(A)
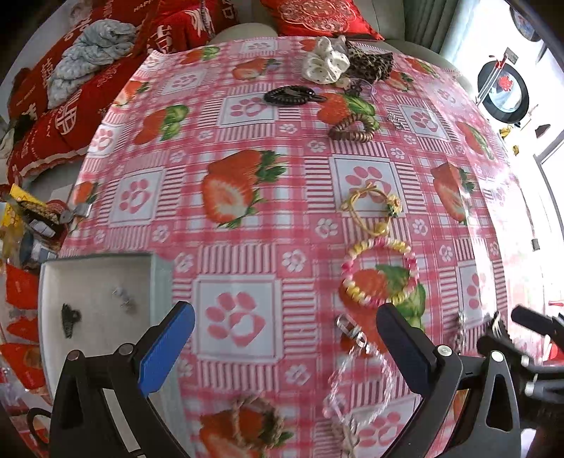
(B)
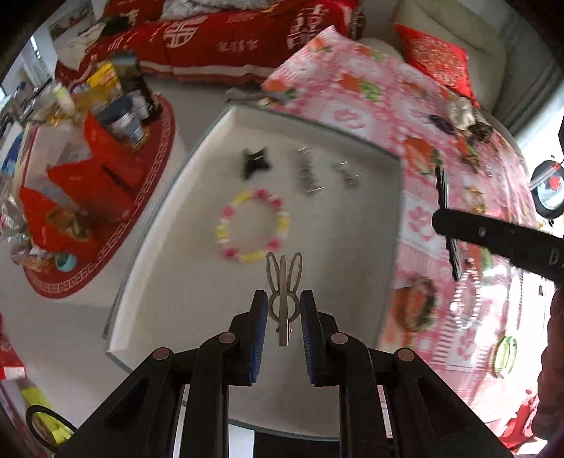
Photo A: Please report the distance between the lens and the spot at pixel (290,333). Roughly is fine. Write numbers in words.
six inches
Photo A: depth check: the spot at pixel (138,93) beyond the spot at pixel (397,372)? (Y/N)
Y
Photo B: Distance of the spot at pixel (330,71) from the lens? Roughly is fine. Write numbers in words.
twelve inches
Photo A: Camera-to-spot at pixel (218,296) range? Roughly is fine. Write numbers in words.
seven inches
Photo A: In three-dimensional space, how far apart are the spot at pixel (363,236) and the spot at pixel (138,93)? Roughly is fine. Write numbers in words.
eighteen inches
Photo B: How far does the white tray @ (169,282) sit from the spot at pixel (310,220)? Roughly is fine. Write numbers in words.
six inches
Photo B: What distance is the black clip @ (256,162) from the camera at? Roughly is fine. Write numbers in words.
eight inches
